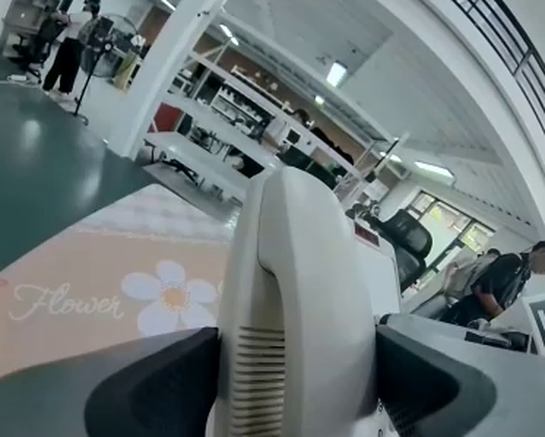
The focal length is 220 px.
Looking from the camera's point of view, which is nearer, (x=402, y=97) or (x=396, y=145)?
(x=396, y=145)

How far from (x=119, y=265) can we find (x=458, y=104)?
3120 millimetres

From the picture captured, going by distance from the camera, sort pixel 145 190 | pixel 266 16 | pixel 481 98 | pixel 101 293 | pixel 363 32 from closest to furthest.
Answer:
pixel 101 293
pixel 145 190
pixel 481 98
pixel 363 32
pixel 266 16

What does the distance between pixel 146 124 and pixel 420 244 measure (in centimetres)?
239.2

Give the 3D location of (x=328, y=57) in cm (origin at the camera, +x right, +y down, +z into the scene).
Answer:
(76.8, -239.4, 277.4)

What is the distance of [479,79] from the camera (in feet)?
3.98

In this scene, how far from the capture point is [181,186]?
2.50 m

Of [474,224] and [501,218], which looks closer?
[501,218]

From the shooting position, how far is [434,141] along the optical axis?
10.019 ft

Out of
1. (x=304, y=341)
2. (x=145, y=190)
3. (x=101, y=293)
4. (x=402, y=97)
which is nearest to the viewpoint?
(x=304, y=341)

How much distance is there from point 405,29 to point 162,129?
96.53 inches

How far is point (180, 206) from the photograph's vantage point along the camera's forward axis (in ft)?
2.04

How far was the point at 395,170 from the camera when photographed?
5.12m

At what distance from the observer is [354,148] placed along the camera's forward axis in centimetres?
605.5

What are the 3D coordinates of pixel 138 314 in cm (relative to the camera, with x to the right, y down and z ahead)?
(-21.2, 14.9, 30.8)

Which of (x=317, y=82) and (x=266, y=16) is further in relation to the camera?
(x=266, y=16)

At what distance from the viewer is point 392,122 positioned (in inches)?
147.42

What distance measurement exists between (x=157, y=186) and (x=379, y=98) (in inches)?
155.48

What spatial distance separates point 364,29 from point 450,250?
421.0 centimetres

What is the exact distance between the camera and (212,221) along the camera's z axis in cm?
66.0

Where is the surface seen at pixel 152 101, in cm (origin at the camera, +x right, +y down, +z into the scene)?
(-107.3, -101.9, 172.5)

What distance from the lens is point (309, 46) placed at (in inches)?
131.15

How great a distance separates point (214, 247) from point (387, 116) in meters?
4.37
